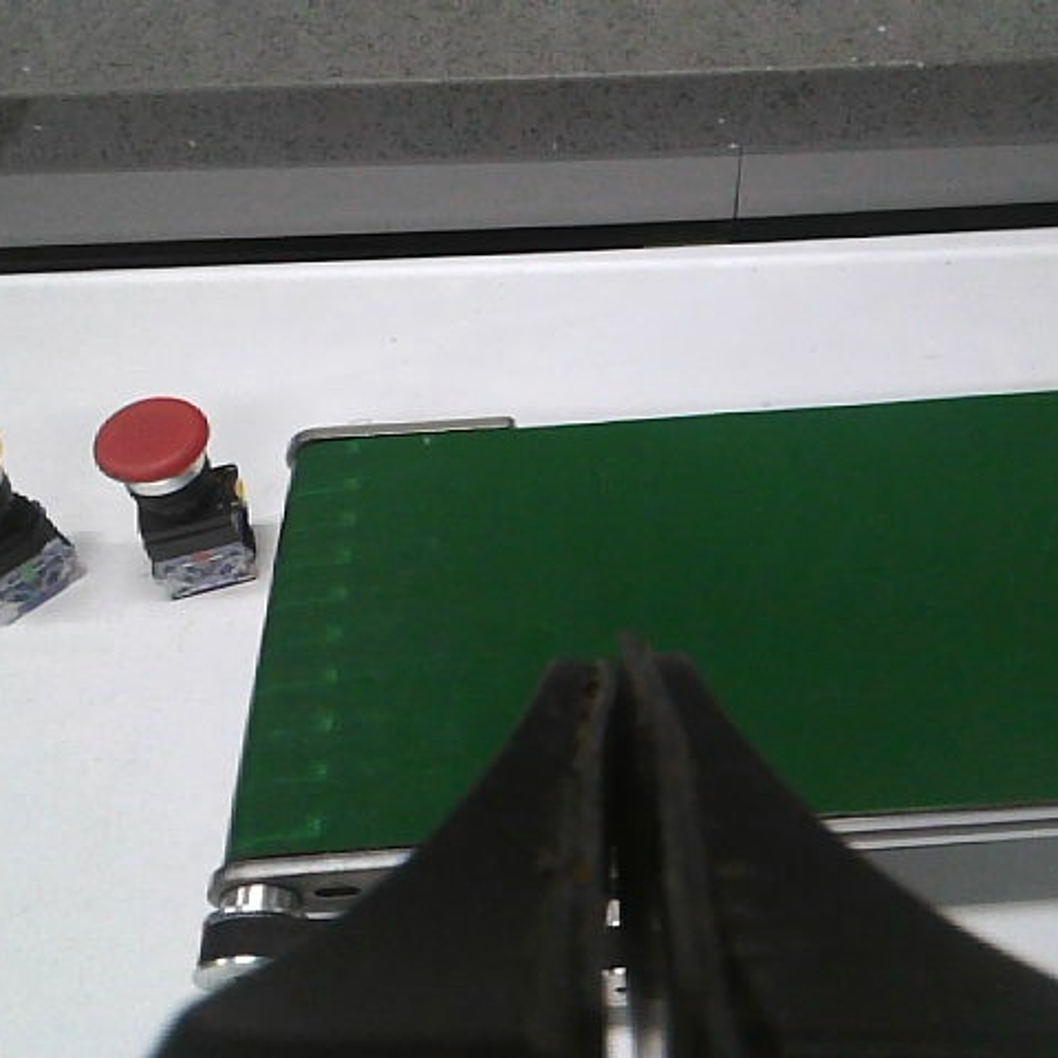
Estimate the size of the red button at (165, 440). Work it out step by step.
Physical size: about 3.7 cm
Edge pixels: (95, 440), (206, 440)
Size in the image = 206 - 95 = 111 px
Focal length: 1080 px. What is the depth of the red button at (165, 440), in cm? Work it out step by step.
Depth = focal length * physical size / size in the image = 1080 * 3.7 / 111 = 36.0 cm
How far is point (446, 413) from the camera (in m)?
0.481
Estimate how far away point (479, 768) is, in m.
0.299
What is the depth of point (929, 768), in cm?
29.4
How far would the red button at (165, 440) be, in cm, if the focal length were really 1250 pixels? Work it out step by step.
Depth = focal length * physical size / size in the image = 1250 * 3.7 / 111 = 41.7 cm
